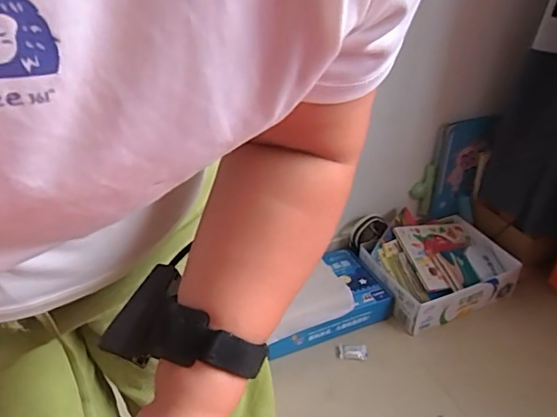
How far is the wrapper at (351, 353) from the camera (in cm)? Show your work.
Endpoints: (335, 352), (367, 353)
Real size ≈ 7.6 cm
Size in pixels = √((367 − 335)² + (353 − 352)²) = 32 px
Focal length ≈ 500 px
Depth = focal length × real size ÷ size in pixels = 500 × 7.6 ÷ 32 = 118.8 cm
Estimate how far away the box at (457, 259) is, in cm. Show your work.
Endpoints: (393, 316), (516, 259)
Real size ≈ 37.2 cm
Size in pixels = √((516 − 393)² + (316 − 259)²) = 136 px
Depth = focal length × real size ÷ size in pixels = 500 × 37.2 ÷ 136 = 136.8 cm
